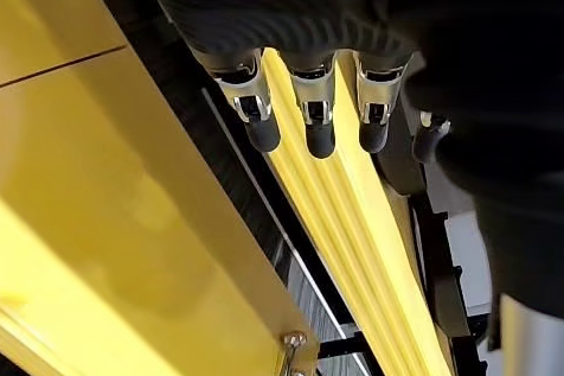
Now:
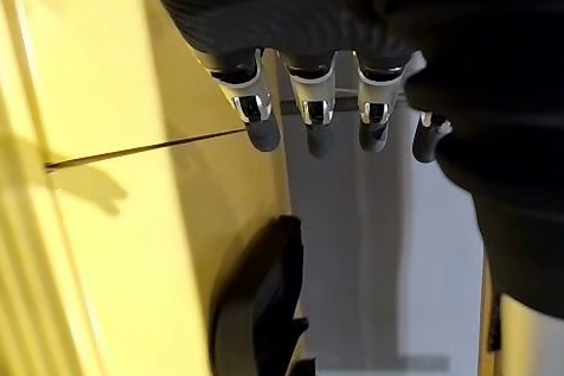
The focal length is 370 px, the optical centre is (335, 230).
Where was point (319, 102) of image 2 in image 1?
on the gripper
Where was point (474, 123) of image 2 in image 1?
on the gripper
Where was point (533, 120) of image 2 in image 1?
on the gripper
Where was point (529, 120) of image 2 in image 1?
on the gripper
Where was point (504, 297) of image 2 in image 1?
on the gripper
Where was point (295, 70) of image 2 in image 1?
on the gripper
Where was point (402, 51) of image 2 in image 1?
on the gripper
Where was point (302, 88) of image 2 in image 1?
on the gripper
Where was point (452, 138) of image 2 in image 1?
on the gripper
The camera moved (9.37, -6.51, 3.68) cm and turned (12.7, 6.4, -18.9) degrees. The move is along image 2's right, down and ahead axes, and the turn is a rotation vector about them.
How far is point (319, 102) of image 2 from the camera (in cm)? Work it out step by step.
Match in image 1: it moves with the camera, so can't triangulate
Depth by eye ≈ 16.7 cm
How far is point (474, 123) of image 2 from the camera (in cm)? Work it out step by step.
Match in image 1: it moves with the camera, so can't triangulate
Depth by eye ≈ 5.6 cm
